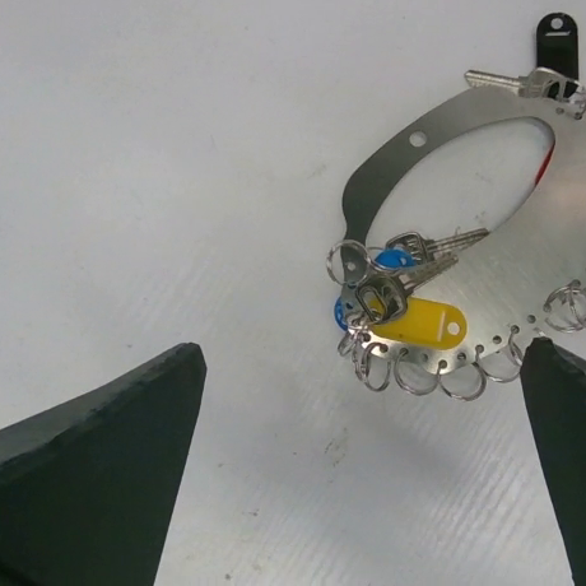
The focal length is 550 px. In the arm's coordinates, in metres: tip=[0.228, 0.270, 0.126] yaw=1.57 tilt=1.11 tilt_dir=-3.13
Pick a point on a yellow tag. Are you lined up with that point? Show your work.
Yellow tag: pixel (421, 322)
Spot straight below the gripper: (372, 377)
Error right in the image ≈ 0.024 m
Error up in the image ≈ 0.026 m
Image right, in the arm's axes = (cos(yaw), sin(yaw)) = (cos(1.57), sin(1.57)) = (0.001, 1.000)
Image up, in the arm's axes = (-sin(yaw), cos(yaw)) = (-1.000, 0.001)
Move = error right × image right + error up × image up = 0.024 × (0.001, 1.000) + 0.026 × (-1.000, 0.001) = (-0.026, 0.024) m
Goal = tip + move = (0.228, 0.270) + (-0.026, 0.024) = (0.202, 0.294) m
Distance to move = √((-0.026)² + 0.024²) = 0.035 m
Lined up (within 0.02 m)? 0.035 ≥ 0.02, so no
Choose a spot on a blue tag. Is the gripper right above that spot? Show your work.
Blue tag: pixel (386, 259)
Spot straight below the gripper: (372, 377)
Error right in the image ≈ 0.008 m
Error up in the image ≈ 0.059 m
Image right, in the arm's axes = (cos(yaw), sin(yaw)) = (cos(1.57), sin(1.57)) = (0.001, 1.000)
Image up, in the arm's axes = (-sin(yaw), cos(yaw)) = (-1.000, 0.001)
Move = error right × image right + error up × image up = 0.008 × (0.001, 1.000) + 0.059 × (-1.000, 0.001) = (-0.059, 0.008) m
Goal = tip + move = (0.228, 0.270) + (-0.059, 0.008) = (0.169, 0.278) m
Distance to move = √((-0.059)² + 0.008²) = 0.060 m
Lined up (within 0.02 m)? 0.060 ≥ 0.02, so no
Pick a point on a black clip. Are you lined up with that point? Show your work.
Black clip: pixel (557, 37)
Spot straight below the gripper: (372, 377)
Error right in the image ≈ 0.102 m
Error up in the image ≈ 0.184 m
Image right, in the arm's axes = (cos(yaw), sin(yaw)) = (cos(1.57), sin(1.57)) = (0.001, 1.000)
Image up, in the arm's axes = (-sin(yaw), cos(yaw)) = (-1.000, 0.001)
Move = error right × image right + error up × image up = 0.102 × (0.001, 1.000) + 0.184 × (-1.000, 0.001) = (-0.184, 0.102) m
Goal = tip + move = (0.228, 0.270) + (-0.184, 0.102) = (0.044, 0.372) m
Distance to move = √((-0.184)² + 0.102²) = 0.210 m
Lined up (within 0.02 m)? 0.210 ≥ 0.02, so no
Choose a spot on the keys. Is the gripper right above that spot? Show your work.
Keys: pixel (435, 245)
Spot straight below the gripper: (372, 377)
Error right in the image ≈ 0.032 m
Error up in the image ≈ 0.067 m
Image right, in the arm's axes = (cos(yaw), sin(yaw)) = (cos(1.57), sin(1.57)) = (0.001, 1.000)
Image up, in the arm's axes = (-sin(yaw), cos(yaw)) = (-1.000, 0.001)
Move = error right × image right + error up × image up = 0.032 × (0.001, 1.000) + 0.067 × (-1.000, 0.001) = (-0.067, 0.032) m
Goal = tip + move = (0.228, 0.270) + (-0.067, 0.032) = (0.161, 0.302) m
Distance to move = √((-0.067)² + 0.032²) = 0.074 m
Lined up (within 0.02 m)? 0.074 ≥ 0.02, so no
